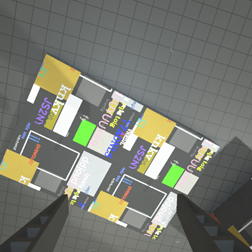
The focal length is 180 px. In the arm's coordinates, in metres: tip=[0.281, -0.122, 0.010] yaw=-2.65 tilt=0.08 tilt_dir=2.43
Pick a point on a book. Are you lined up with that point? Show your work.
Book: at (103, 150)
Where the gripper would land: (120, 156)
Offset right in the picture ≈ -0.019 m
Offset up in the picture ≈ 0.008 m
Picture right, in the arm's axes = (cos(yaw), sin(yaw)) = (cos(-2.65), sin(-2.65)) = (-0.882, -0.472)
Picture up, in the arm's axes = (-sin(yaw), cos(yaw)) = (0.472, -0.882)
Move = offset right · picture right + offset up · picture up = -0.019 · (-0.882, -0.472) + 0.008 · (0.472, -0.882) = (0.021, 0.002) m
Target = tip + move = (0.281, -0.122) + (0.021, 0.002) = (0.302, -0.120) m
Length of the move = √(0.021² + 0.002²) = 0.021 m
Lined up (within 0.02 m)? 0.021 ≥ 0.02, so no
